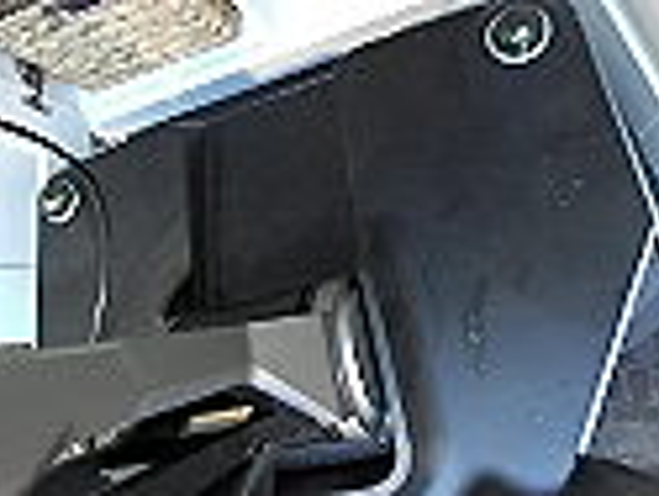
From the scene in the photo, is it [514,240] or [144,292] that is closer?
[514,240]

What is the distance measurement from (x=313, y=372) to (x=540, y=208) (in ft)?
0.76

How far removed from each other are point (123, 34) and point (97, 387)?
678mm

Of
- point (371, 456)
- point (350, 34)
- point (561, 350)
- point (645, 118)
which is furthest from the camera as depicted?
point (350, 34)

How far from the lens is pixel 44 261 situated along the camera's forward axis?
1.883 ft

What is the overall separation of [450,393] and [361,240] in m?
0.15

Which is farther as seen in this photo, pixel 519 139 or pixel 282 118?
pixel 282 118

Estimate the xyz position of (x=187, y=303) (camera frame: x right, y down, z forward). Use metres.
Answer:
(-0.147, 0.057, 0.477)

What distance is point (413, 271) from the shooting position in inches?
15.96

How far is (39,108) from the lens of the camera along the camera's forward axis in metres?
0.75

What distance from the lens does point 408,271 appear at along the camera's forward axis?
0.41 metres

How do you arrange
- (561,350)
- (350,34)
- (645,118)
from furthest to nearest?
1. (350,34)
2. (645,118)
3. (561,350)

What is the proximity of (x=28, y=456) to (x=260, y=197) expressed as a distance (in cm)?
40.7

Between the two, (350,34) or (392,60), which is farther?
(350,34)

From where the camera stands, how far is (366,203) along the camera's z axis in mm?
437

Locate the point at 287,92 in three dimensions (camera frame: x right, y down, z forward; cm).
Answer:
(-5.0, -18.6, 55.2)

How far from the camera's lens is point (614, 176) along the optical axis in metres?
0.36

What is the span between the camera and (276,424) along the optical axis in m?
0.27

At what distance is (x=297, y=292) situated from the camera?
0.37 metres

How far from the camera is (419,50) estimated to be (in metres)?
0.45

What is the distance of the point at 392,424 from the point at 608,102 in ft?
1.04

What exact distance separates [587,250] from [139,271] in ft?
1.46

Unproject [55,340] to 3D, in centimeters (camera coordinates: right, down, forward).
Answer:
(-31.9, 10.8, 54.1)
